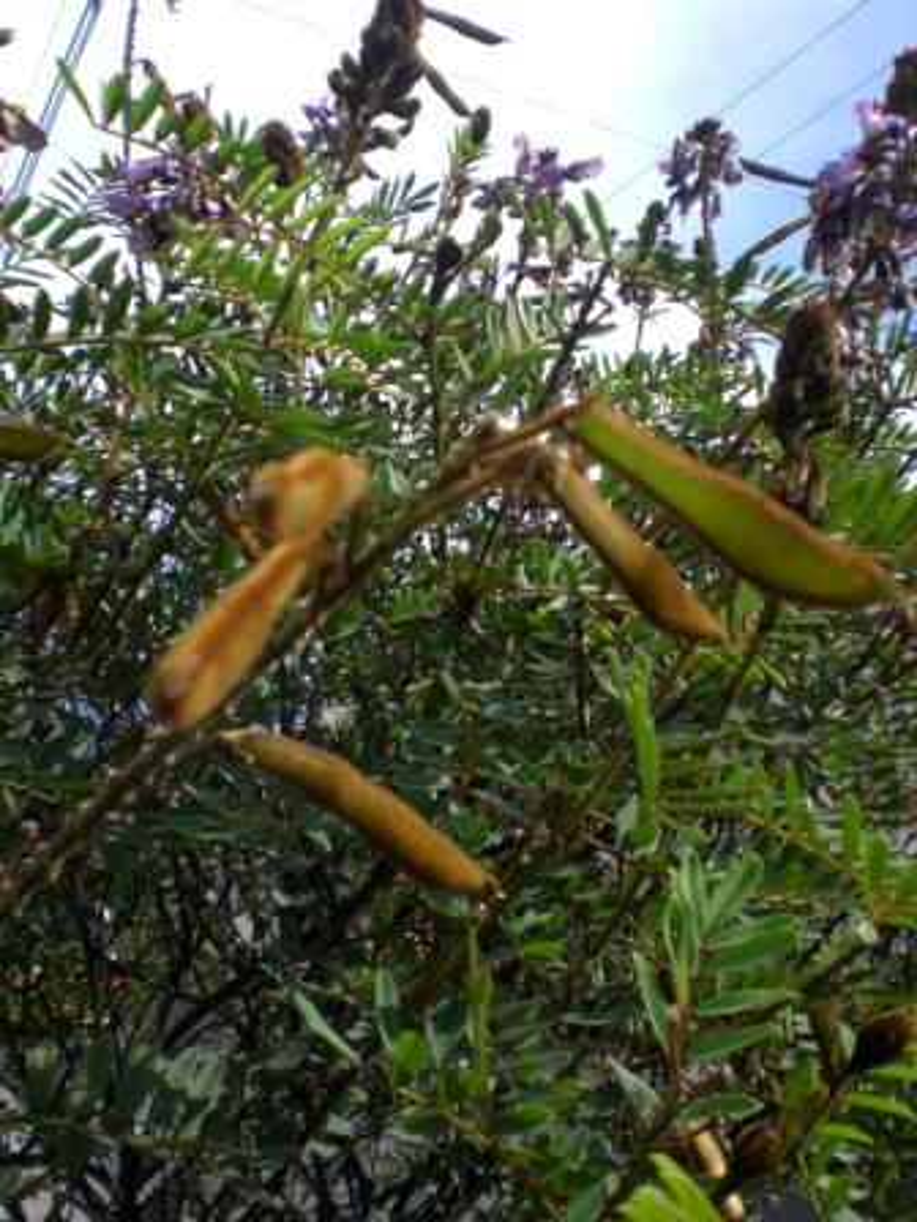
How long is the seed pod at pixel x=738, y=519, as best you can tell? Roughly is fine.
0.07 m

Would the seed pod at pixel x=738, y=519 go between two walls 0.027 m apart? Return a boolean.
True

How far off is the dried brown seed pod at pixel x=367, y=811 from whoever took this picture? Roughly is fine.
0.48 m

